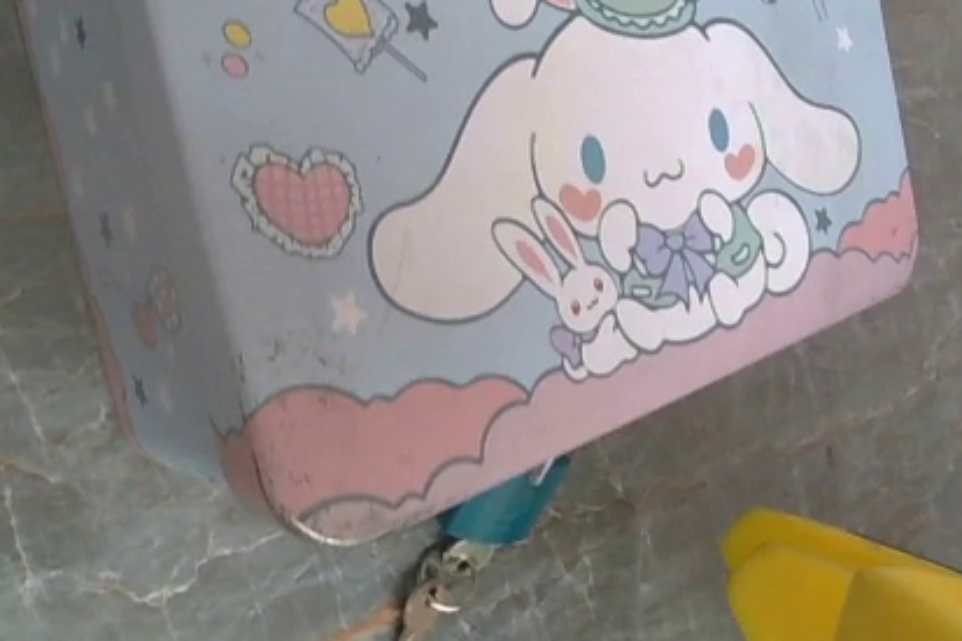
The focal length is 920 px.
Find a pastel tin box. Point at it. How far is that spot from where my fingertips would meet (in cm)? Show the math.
Where the fingertips would meet: at (396, 609), depth ≈ 9.4 cm
Pastel tin box: at (460, 47), depth ≈ 14.3 cm
Ahead = object depth - fingertip depth = 14.3 - 9.4 = 4.9 cm
Right of the fingertips ≈ 1.1 cm
Down from the fingertips ≈ -6.9 cm
Distance = √(ahead² + right² + down²) = √(4.9² + 1.1² + (-6.9)²) = 8.5 cm
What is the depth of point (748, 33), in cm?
18.2
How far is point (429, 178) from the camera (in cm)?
13.9
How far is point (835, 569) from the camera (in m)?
0.172
